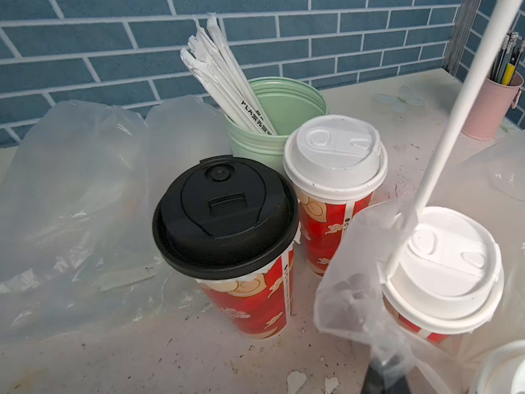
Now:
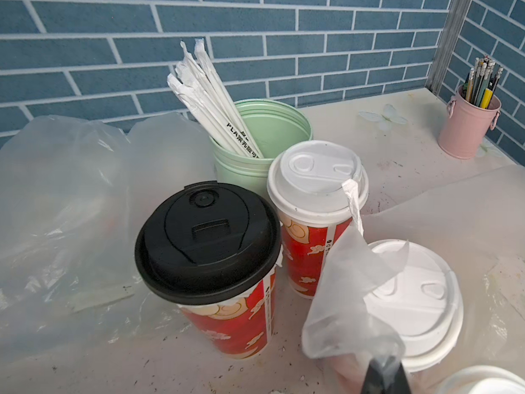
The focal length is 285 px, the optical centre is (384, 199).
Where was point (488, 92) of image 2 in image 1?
[510, 67]
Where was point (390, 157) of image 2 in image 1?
[407, 139]
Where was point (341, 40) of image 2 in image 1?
[355, 19]
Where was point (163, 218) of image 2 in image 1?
[179, 191]
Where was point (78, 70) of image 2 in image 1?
[96, 56]
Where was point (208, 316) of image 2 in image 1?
[227, 292]
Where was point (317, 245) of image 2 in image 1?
[335, 224]
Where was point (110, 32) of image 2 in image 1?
[125, 16]
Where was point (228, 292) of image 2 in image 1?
[246, 267]
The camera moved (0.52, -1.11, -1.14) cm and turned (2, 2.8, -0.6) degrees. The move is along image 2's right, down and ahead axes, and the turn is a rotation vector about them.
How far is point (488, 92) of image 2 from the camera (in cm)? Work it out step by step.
Match in image 1: (510, 67)
Lens distortion: small, but non-square pixels can throw off triangulation
Estimated depth ~ 54.6 cm
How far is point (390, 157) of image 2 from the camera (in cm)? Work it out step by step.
Match in image 1: (407, 139)
Lens distortion: small
Corrected for the turn = (407, 139) rotated by (-2, -2.8, 0.6) degrees = (393, 150)
Parallax in y = 150 - 157 = -7 px, too small to triangulate
Estimated depth ~ 56.8 cm
